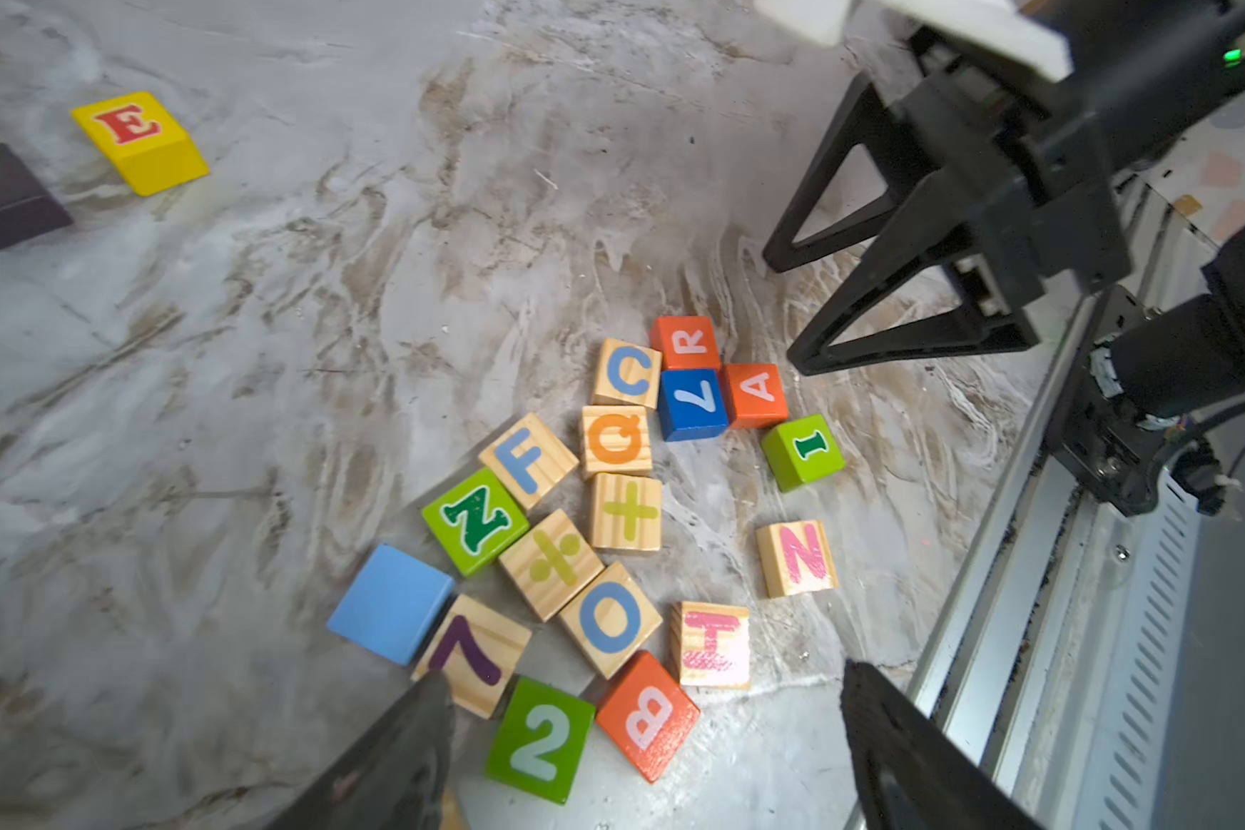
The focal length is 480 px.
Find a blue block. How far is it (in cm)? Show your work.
Pixel: (383, 617)
Opposite edges: (353, 582), (431, 626)
Apparent size = sqrt((431 - 353)^2 + (626 - 582)^2) = 90 px
Actual size: about 3.0 cm
Distance from the camera = focal length * actual size / apparent size = 480 * 3.0 / 90 = 16.0 cm
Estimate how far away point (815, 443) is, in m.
0.240
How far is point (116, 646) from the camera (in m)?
0.153
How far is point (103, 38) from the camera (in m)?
0.231
